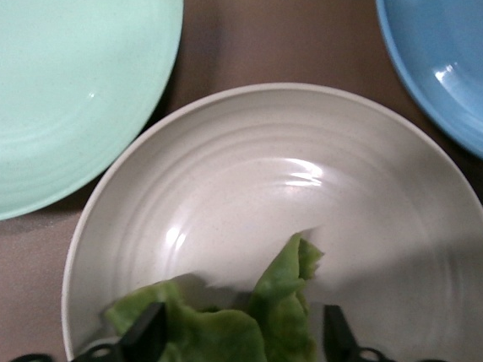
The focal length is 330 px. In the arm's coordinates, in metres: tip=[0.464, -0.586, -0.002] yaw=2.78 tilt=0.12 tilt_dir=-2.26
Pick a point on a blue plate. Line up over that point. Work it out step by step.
Blue plate: at (460, 51)
Spot straight below the gripper: (244, 325)
Offset right in the image: about 0.112 m
Offset up in the image: about 0.137 m
Image right, in the arm's axes = (cos(yaw), sin(yaw)) = (cos(2.78), sin(2.78)) = (-0.935, 0.354)
Image up, in the arm's axes = (-sin(yaw), cos(yaw)) = (-0.354, -0.935)
Move = offset right * image right + offset up * image up = 0.112 * (-0.935, 0.354) + 0.137 * (-0.354, -0.935) = (-0.153, -0.088) m
New position = tip + move = (0.464, -0.586) + (-0.153, -0.088) = (0.311, -0.674) m
Distance to move = sqrt((-0.153)^2 + (-0.088)^2) = 0.177 m
Lined up already (within 0.02 m)? 0.177 >= 0.02, so no
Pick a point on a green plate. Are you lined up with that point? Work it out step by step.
Green plate: at (83, 63)
Spot straight below the gripper: (244, 325)
Offset right in the image: about -0.079 m
Offset up in the image: about 0.132 m
Image right, in the arm's axes = (cos(yaw), sin(yaw)) = (cos(2.78), sin(2.78)) = (-0.935, 0.354)
Image up, in the arm's axes = (-sin(yaw), cos(yaw)) = (-0.354, -0.935)
Move = offset right * image right + offset up * image up = -0.079 * (-0.935, 0.354) + 0.132 * (-0.354, -0.935) = (0.027, -0.151) m
New position = tip + move = (0.464, -0.586) + (0.027, -0.151) = (0.491, -0.737) m
Distance to move = sqrt(0.027^2 + (-0.151)^2) = 0.153 m
Lined up (within 0.02 m)? 0.153 >= 0.02, so no
